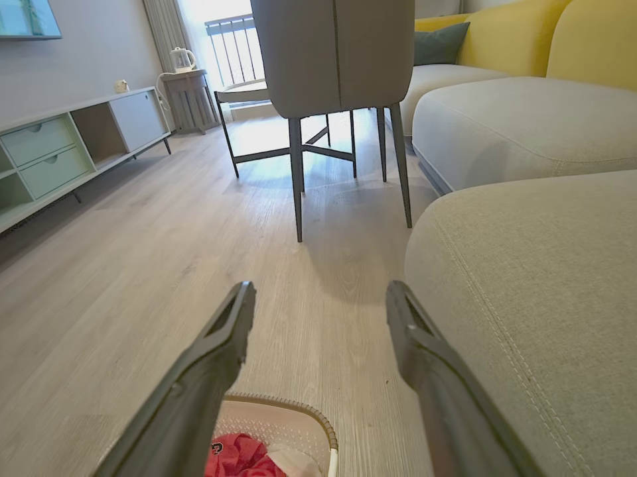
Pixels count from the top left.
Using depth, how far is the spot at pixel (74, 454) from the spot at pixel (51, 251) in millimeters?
1140 mm.

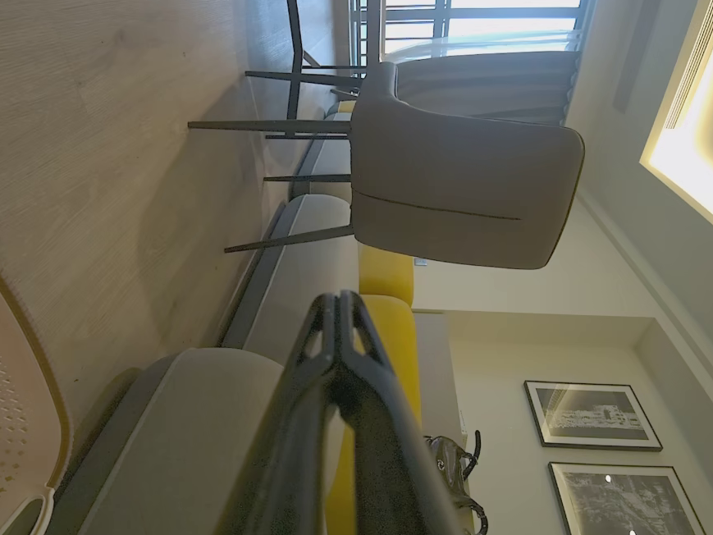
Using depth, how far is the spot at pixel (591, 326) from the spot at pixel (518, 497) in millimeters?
1192 mm.

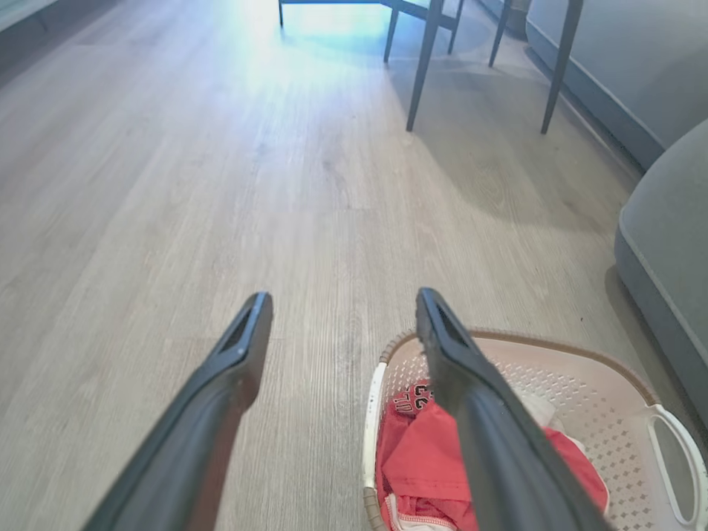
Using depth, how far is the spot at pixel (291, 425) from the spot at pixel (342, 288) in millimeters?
241 mm.

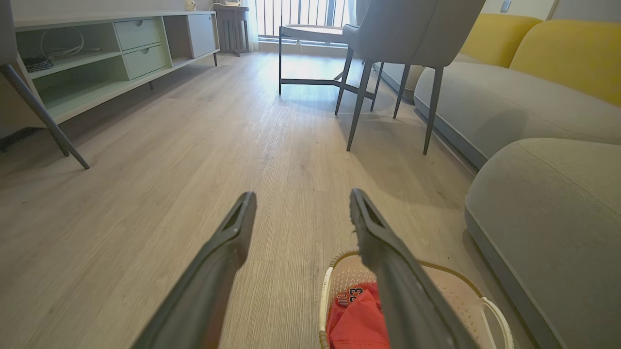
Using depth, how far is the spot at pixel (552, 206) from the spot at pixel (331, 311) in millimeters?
497 mm.

